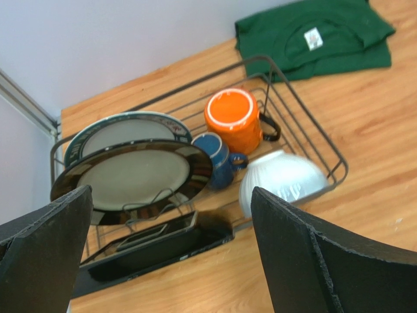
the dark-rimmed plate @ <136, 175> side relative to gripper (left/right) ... left
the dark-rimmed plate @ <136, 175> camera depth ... 16 inches
